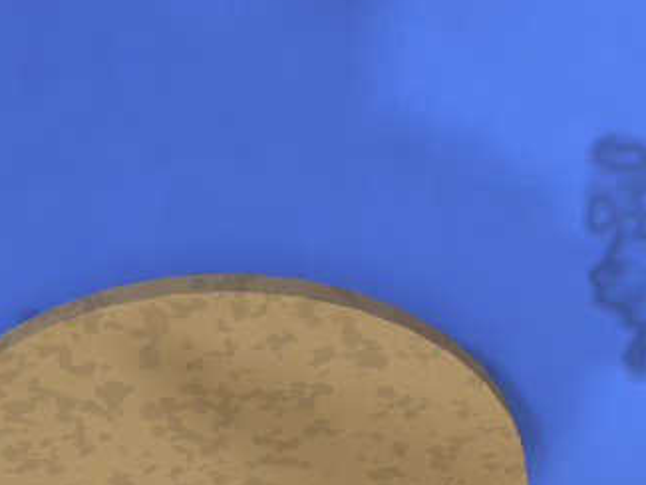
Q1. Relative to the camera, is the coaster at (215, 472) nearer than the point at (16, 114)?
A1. No

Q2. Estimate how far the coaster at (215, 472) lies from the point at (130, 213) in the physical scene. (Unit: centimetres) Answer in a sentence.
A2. My estimate is 5.1 cm.

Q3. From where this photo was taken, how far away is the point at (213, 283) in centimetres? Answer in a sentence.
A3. It's about 16.4 cm away.

